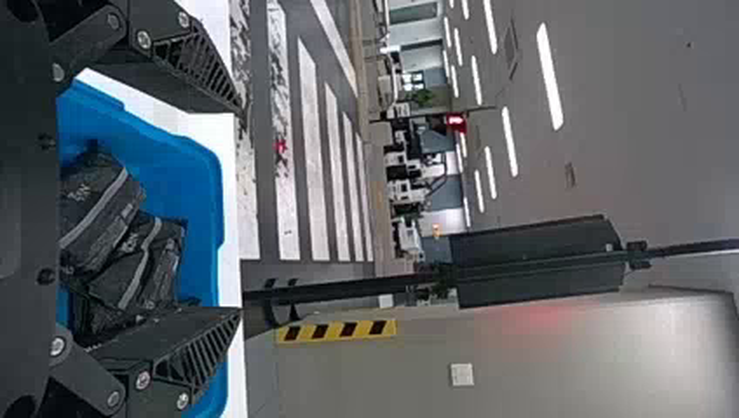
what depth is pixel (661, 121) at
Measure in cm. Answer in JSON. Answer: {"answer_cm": 256.4}
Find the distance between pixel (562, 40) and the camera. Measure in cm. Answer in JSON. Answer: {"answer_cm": 407.6}
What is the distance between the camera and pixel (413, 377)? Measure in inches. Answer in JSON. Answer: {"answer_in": 91.0}
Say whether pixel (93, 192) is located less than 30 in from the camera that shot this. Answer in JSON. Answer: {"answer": true}
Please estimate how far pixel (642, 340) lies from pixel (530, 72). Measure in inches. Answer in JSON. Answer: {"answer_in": 160.2}
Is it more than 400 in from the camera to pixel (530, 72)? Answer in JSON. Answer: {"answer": false}
